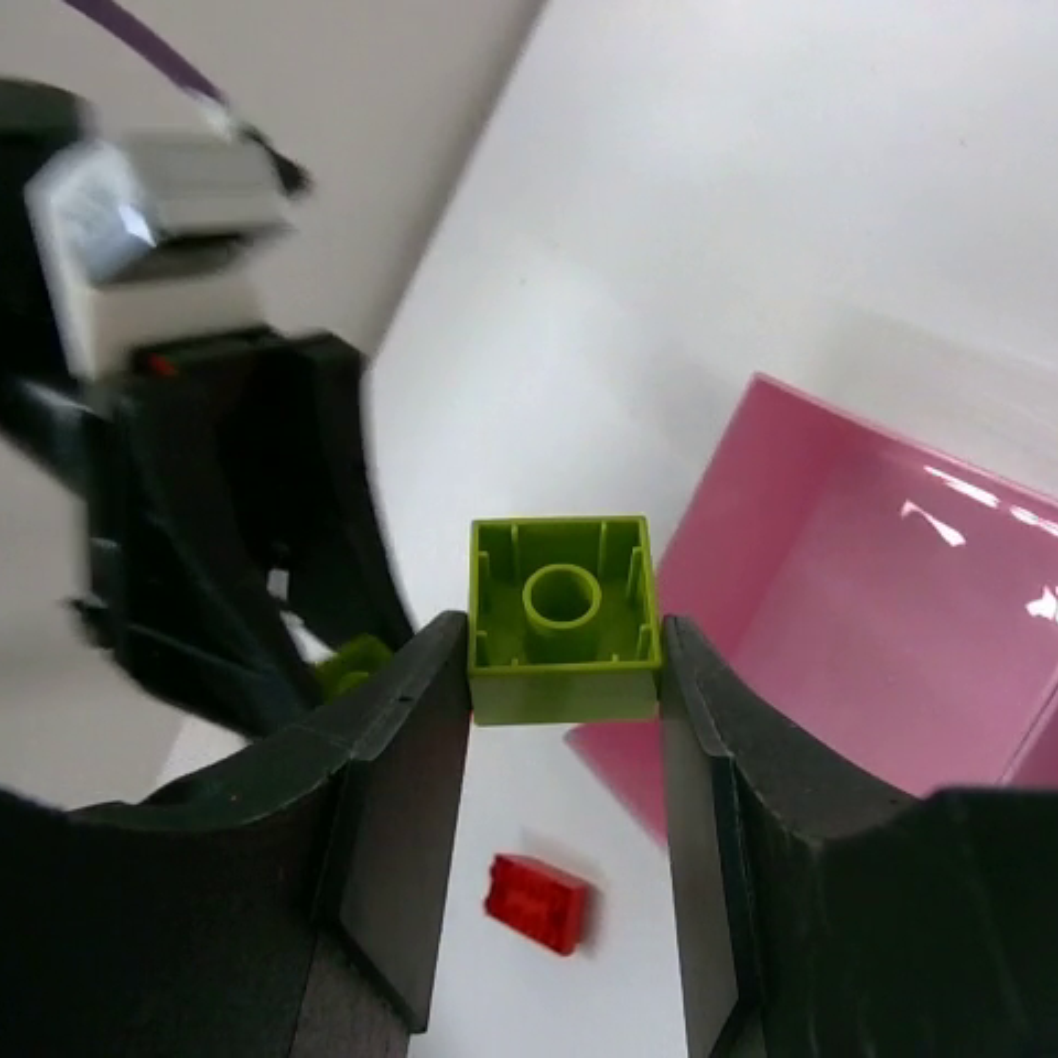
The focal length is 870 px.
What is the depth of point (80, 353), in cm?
23.1
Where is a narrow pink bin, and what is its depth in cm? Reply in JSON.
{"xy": [904, 600], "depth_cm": 33.7}
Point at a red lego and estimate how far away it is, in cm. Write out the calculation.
Pixel: (543, 902)
Edge pixels: (520, 931), (553, 866)
Span in pixels = sqrt((553 - 520)**2 + (931 - 866)**2) = 73 px
Physical span ~ 3.6 cm
Distance from the camera = focal length * physical span / span in pixels = 870 * 3.6 / 73 = 42.9 cm
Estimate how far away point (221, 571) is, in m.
0.24
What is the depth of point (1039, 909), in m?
0.03
